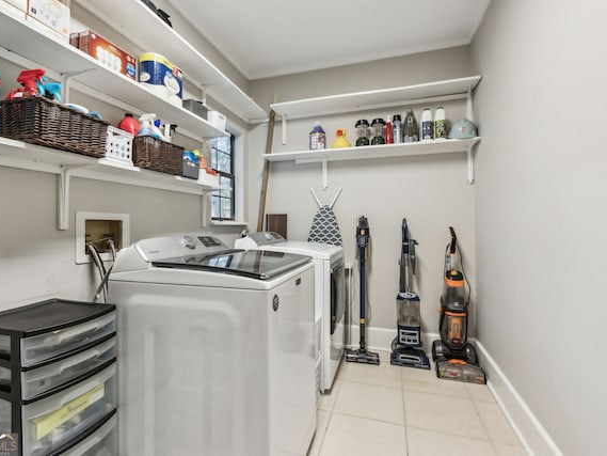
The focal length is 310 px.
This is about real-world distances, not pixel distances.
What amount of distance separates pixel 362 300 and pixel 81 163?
234 centimetres

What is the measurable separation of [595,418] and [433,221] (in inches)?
75.5

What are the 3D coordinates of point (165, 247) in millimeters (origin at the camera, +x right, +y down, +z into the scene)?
(-668, 93, 1463)

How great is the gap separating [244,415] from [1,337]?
85 cm

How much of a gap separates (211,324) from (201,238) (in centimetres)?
75

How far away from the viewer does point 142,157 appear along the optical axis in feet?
4.98

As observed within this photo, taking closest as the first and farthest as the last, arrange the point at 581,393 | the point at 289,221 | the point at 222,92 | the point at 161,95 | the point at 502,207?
the point at 581,393
the point at 161,95
the point at 502,207
the point at 222,92
the point at 289,221

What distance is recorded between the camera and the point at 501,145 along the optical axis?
209 cm

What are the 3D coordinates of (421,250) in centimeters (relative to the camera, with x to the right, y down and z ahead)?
(111, 21, 294)

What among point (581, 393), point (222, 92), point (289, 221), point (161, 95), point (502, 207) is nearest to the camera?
point (581, 393)

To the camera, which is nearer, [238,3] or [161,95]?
[161,95]

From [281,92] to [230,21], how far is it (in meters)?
0.94

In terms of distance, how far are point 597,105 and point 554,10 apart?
23.7 inches

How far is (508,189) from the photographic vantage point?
1992 millimetres

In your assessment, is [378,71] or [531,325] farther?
[378,71]

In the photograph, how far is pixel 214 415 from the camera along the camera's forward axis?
1.17 metres

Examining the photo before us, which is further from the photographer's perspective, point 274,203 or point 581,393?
point 274,203

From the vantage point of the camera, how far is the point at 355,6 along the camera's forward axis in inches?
91.5

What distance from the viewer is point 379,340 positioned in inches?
119

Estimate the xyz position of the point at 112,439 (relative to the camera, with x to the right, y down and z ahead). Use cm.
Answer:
(-83, 92, 130)

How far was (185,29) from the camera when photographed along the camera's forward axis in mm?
2361

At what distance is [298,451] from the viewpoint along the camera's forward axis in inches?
56.6

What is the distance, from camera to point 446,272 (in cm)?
270
